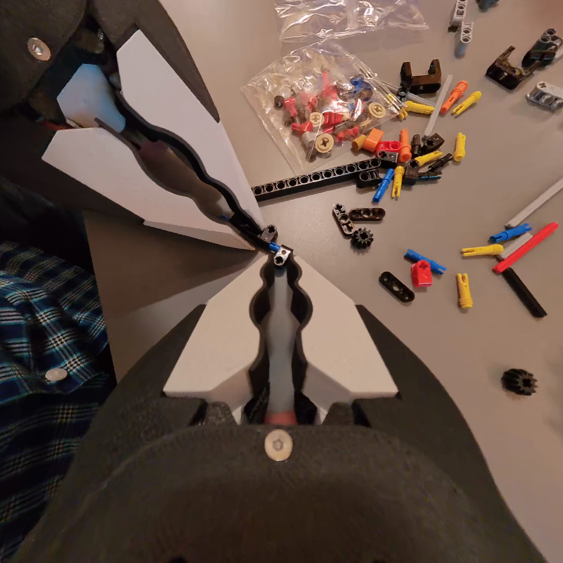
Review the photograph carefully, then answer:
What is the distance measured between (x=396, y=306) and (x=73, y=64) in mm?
191

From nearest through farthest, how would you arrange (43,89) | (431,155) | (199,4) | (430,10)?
(43,89), (431,155), (430,10), (199,4)

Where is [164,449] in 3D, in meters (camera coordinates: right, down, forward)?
(-0.024, 0.034, 0.049)

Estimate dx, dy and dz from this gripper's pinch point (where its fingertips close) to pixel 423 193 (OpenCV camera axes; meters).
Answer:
(0.094, -0.044, 0.006)

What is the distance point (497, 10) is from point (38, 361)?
16.50 inches

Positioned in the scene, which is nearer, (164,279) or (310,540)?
(310,540)

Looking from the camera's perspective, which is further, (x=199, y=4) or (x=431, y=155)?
(x=199, y=4)

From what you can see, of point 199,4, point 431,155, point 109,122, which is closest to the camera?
point 109,122

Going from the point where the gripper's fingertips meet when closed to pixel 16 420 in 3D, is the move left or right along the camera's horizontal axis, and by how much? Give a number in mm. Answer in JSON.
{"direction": "left", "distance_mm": 135}

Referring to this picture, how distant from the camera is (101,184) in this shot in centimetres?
10.3

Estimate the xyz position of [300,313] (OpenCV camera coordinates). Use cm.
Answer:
(0.9, 1.4, 10.6)

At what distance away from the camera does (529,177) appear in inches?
6.08

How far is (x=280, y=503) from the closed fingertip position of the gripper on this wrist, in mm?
123

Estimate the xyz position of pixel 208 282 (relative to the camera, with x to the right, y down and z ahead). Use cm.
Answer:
(-4.9, 0.0, 15.6)

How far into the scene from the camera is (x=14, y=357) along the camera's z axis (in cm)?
13.2

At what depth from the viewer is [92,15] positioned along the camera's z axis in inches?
3.40

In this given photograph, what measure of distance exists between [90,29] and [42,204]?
0.264m

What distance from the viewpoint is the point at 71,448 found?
6.04 inches

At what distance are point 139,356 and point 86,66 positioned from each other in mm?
147

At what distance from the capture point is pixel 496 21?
18.3 cm

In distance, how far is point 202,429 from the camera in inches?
2.03

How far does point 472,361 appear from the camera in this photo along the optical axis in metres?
0.134

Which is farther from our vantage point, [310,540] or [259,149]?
[259,149]

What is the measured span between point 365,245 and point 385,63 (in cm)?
15.4

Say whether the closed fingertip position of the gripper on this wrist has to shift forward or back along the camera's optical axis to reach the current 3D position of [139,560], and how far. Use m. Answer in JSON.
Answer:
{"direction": "back", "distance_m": 0.116}

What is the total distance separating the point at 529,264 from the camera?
14.3cm

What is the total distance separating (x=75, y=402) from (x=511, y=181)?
323 millimetres
